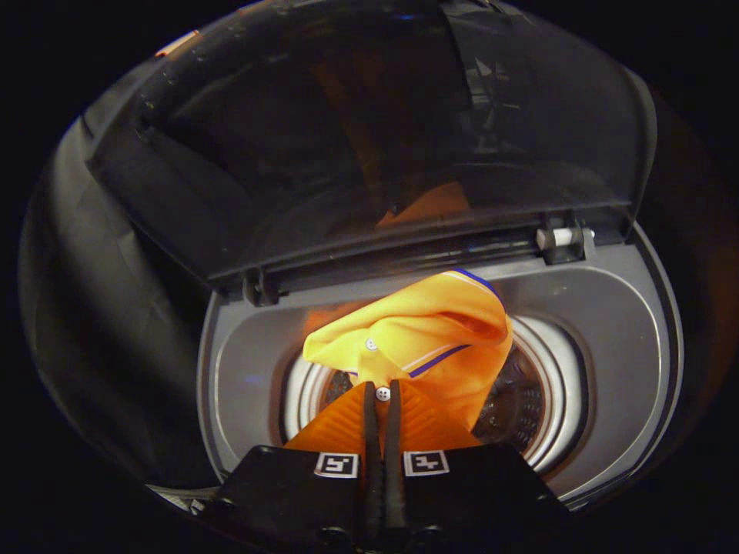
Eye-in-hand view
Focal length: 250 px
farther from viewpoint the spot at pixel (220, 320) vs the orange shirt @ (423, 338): spot at pixel (220, 320)
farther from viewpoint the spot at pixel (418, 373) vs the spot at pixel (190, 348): spot at pixel (190, 348)
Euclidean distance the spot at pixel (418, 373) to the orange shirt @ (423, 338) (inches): 1
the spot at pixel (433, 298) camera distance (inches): 6
